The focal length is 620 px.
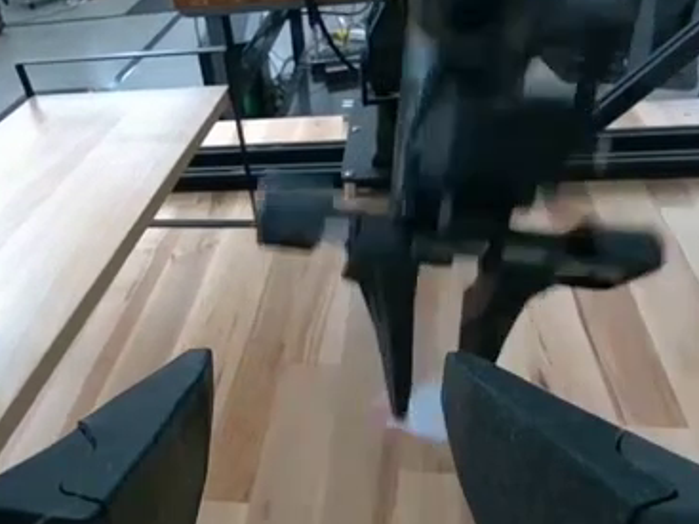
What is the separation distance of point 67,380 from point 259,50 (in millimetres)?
1847

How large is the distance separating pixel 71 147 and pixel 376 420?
29.9 cm

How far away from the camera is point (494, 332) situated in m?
0.297

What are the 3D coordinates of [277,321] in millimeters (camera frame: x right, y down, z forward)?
(-60, 48, 498)

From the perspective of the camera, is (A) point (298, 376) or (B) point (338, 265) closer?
(A) point (298, 376)

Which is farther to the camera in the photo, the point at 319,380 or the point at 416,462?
the point at 319,380

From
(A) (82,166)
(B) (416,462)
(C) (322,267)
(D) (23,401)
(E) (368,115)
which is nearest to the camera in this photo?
(D) (23,401)

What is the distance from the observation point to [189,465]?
0.273 ft

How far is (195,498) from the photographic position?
0.286 ft

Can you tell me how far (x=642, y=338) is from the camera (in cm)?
46.0

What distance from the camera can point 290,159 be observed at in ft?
2.267

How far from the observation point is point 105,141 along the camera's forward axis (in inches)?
17.79

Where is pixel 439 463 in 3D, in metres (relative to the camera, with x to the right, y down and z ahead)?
(0.054, 0.124, 0.383)

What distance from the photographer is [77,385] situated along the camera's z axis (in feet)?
1.480

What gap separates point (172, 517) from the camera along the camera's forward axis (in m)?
0.075

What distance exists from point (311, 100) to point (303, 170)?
193.8 centimetres

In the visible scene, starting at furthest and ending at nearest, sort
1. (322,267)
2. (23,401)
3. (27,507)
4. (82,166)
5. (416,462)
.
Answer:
(322,267)
(82,166)
(416,462)
(23,401)
(27,507)

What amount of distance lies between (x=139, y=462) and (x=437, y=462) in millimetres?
345

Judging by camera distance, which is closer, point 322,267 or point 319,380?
point 319,380

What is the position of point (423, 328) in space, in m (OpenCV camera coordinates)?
(0.056, 0.052, 0.484)

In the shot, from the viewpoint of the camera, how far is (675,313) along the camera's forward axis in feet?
1.569

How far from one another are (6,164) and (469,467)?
1.466ft
